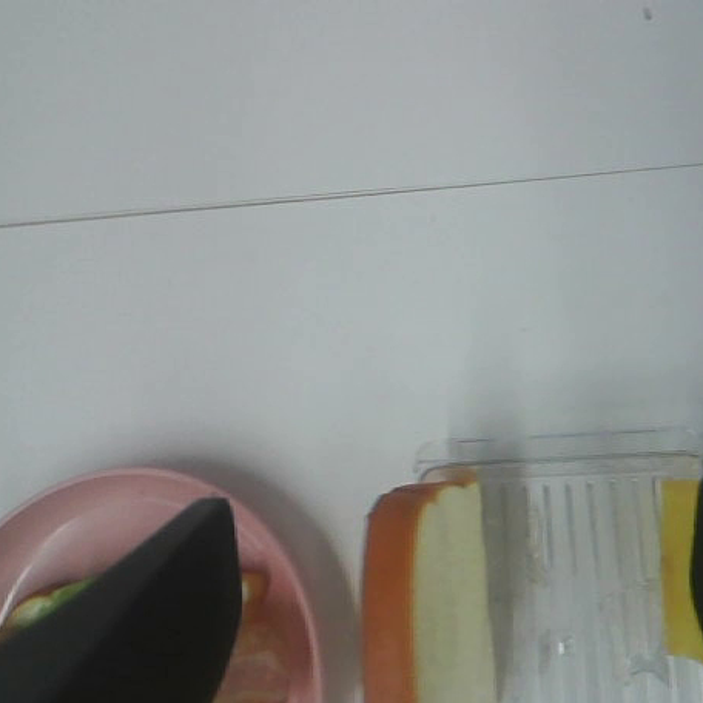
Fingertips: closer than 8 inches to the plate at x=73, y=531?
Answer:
no
